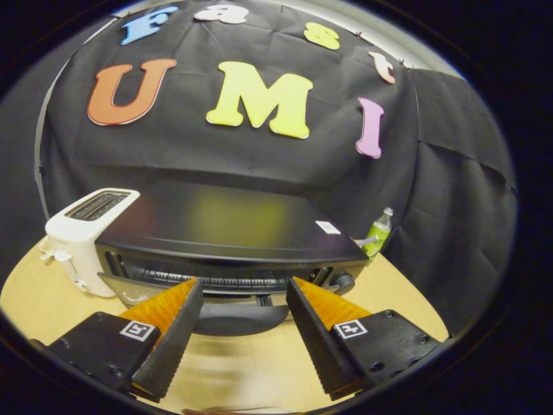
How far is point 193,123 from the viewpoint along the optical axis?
17.81 inches

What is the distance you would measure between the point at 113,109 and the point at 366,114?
0.916m

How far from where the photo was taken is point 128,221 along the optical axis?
0.155 metres

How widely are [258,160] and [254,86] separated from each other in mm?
293

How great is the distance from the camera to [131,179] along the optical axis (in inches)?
16.77

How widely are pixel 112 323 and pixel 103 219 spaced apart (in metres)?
0.215

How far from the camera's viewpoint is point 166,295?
9.9 centimetres

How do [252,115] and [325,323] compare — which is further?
[252,115]

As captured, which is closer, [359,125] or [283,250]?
[283,250]

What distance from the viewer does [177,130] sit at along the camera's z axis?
0.440m

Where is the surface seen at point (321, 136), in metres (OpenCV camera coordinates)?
(0.164, -0.278, 0.596)

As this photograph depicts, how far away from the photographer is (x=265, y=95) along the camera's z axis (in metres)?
0.505

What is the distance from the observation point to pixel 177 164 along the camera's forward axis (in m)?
0.465

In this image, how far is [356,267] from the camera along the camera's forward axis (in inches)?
8.23

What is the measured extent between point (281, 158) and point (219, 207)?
14.86 inches

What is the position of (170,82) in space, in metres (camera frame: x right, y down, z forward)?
(-0.293, -0.452, 0.382)

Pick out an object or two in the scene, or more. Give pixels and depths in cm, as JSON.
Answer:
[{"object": "black toaster oven", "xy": [228, 242], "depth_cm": 17.0}, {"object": "white slot toaster", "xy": [87, 242], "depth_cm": 13.6}]
